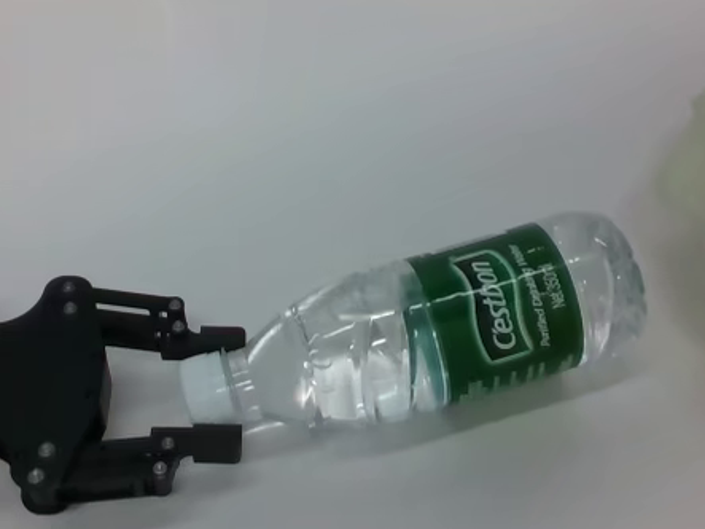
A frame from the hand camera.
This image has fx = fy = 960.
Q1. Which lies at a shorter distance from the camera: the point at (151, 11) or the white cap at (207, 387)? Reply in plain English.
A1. In the depth comparison of the point at (151, 11) and the white cap at (207, 387), the closer one is the white cap at (207, 387).

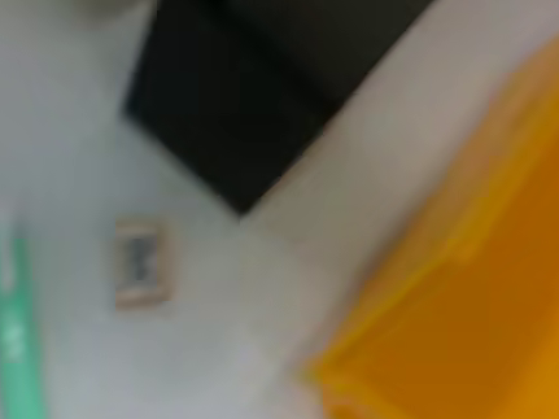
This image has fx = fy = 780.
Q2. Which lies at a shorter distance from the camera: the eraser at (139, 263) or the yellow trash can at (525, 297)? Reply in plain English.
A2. In the depth comparison of the eraser at (139, 263) and the yellow trash can at (525, 297), the closer one is the eraser.

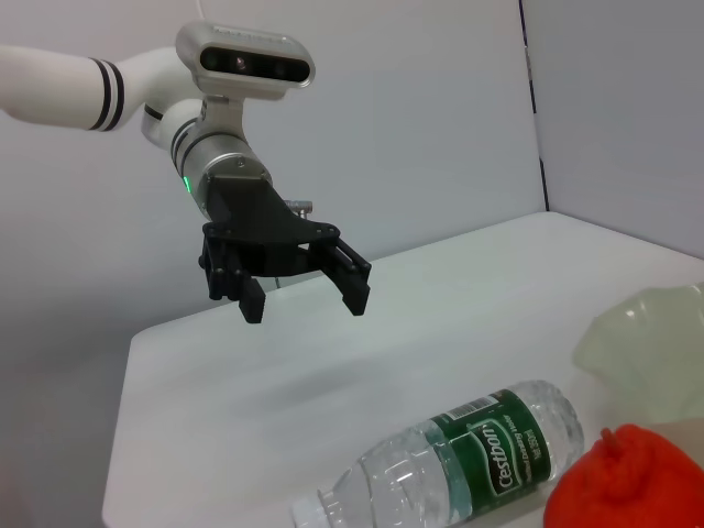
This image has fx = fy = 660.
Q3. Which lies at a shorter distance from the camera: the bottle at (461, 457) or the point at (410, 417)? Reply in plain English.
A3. In the depth comparison of the bottle at (461, 457) and the point at (410, 417), the closer one is the bottle at (461, 457).

